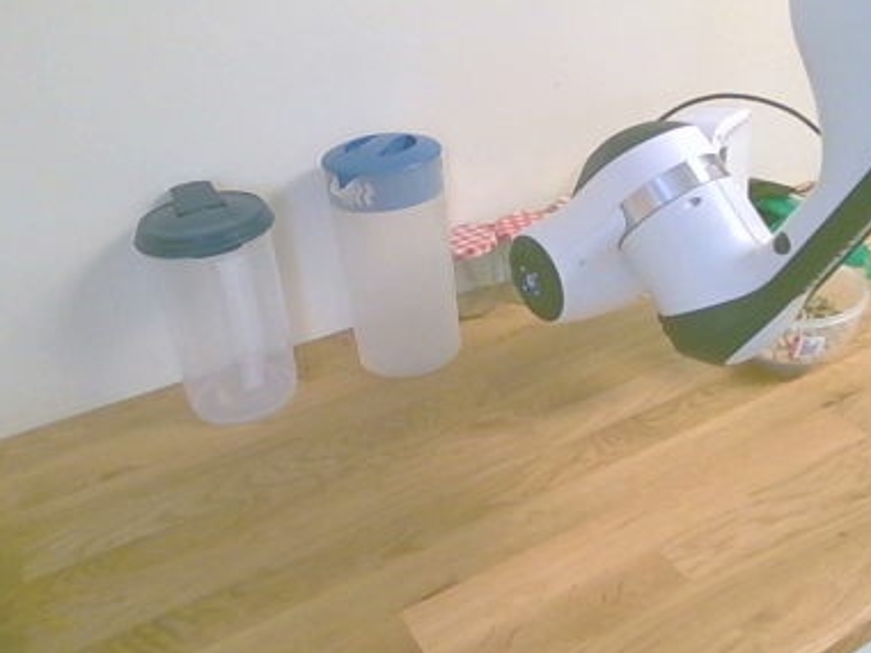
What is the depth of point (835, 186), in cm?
51.4
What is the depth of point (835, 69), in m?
0.48
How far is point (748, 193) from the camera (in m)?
0.83
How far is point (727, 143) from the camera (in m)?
0.77
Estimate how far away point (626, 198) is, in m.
0.63
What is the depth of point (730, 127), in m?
0.76
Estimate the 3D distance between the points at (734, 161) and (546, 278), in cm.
23.3
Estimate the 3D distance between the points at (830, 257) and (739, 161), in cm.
26.2
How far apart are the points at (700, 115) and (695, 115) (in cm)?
0.4
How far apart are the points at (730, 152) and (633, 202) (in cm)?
19.2
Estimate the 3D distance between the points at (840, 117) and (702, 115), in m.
0.29
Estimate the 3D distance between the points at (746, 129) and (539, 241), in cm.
24.2
